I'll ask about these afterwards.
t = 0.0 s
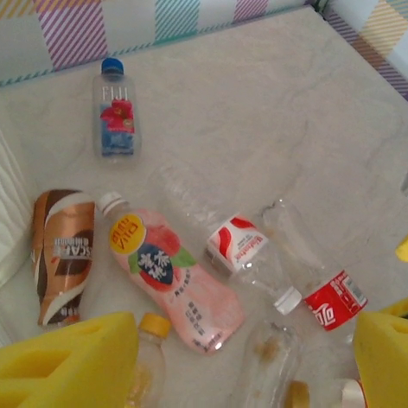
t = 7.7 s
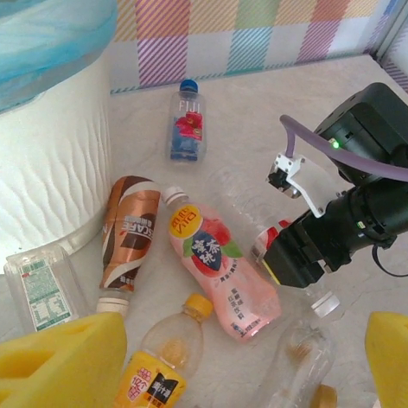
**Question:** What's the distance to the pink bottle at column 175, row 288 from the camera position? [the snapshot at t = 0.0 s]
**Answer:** It's roughly 13.6 in from the lens.

